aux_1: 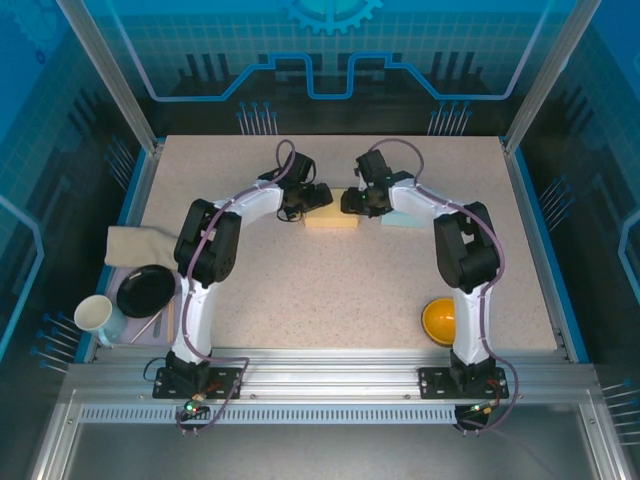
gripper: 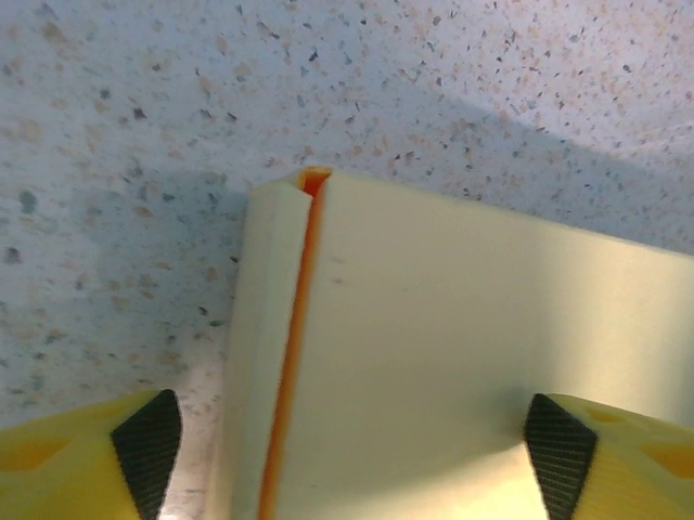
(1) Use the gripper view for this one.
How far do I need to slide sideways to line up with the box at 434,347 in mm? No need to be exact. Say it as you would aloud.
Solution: Right sixteen millimetres.
